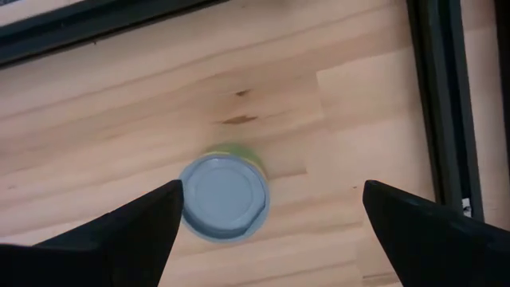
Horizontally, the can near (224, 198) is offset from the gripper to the left.
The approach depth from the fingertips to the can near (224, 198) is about 6 cm.
